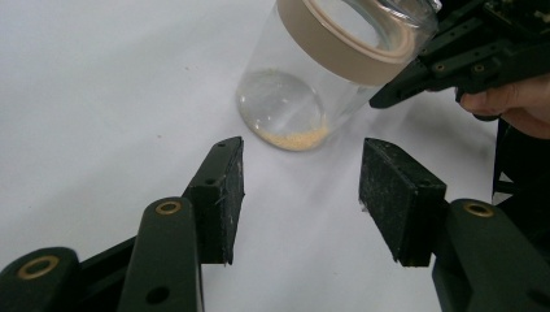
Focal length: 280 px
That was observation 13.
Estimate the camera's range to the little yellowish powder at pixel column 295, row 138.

~7.1 inches

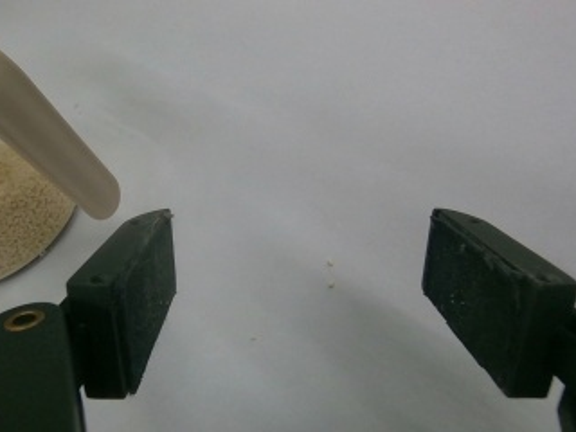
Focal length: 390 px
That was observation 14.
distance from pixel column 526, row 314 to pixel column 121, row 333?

~2.7 inches

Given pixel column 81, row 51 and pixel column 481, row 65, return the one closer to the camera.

pixel column 481, row 65

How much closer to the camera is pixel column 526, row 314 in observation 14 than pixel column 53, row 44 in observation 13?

3.9 inches

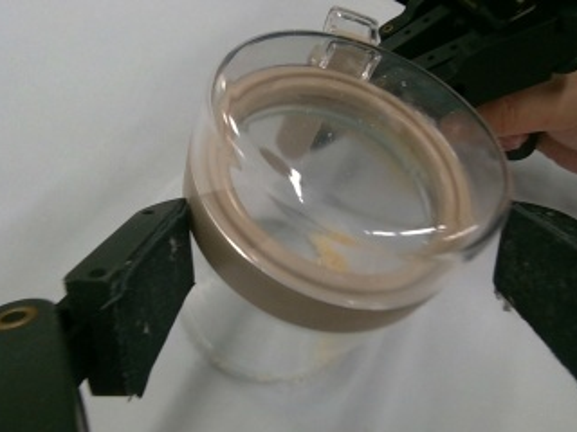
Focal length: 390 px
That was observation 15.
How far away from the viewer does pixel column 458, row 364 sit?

~7.3 inches

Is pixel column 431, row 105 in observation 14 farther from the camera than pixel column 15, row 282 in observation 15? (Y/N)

Y

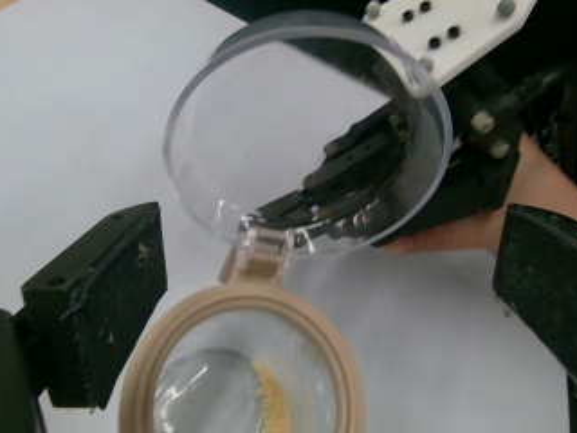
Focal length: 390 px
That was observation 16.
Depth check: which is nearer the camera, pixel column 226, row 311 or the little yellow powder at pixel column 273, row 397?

pixel column 226, row 311

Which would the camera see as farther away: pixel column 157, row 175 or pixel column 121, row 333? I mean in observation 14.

pixel column 157, row 175

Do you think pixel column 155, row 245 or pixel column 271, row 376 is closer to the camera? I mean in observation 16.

pixel column 155, row 245

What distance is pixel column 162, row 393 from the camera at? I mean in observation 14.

~5.0 inches

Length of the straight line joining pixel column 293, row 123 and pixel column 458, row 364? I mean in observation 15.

~5.9 inches

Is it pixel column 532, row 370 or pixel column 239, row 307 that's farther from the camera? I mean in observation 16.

pixel column 532, row 370

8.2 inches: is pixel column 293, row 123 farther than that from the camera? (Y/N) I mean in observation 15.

N

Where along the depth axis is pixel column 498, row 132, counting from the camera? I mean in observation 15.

~7.2 inches

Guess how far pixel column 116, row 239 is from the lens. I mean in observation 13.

~5.3 inches

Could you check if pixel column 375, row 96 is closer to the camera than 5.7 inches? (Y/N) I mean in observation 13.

N

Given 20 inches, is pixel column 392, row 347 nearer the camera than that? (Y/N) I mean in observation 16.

Y

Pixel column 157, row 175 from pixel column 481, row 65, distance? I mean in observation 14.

~6.4 inches

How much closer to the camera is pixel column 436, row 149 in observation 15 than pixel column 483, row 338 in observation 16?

6.7 inches

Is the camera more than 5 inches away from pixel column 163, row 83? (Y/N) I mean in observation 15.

Y

